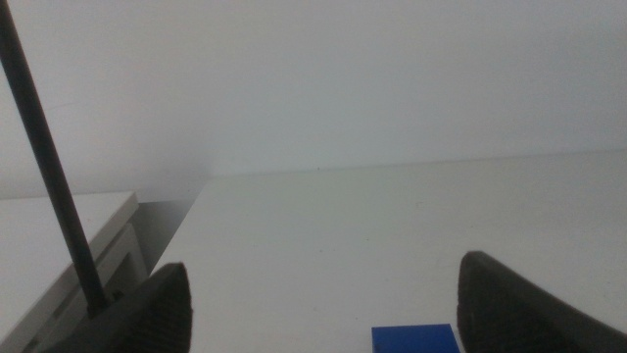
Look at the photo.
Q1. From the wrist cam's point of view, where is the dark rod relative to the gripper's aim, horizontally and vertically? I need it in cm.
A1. Left: 24.5 centimeters and up: 3.1 centimeters

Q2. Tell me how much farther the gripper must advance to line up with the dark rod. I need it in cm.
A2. 27.2 centimeters

